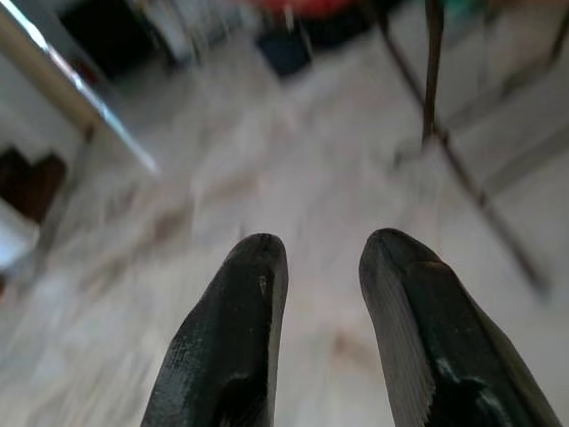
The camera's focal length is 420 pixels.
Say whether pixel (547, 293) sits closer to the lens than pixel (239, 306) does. no
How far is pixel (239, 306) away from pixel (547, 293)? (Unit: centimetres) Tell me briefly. roughly 93.9 cm
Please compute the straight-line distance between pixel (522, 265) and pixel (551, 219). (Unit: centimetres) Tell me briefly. Somewhere around 13.6 cm.
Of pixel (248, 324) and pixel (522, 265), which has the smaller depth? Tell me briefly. Pixel (248, 324) sits closer.
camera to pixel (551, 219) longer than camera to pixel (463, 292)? yes
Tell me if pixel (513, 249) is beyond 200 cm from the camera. no
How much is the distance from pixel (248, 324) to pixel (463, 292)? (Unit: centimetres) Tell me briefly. Roughly 3.6 cm in a straight line.
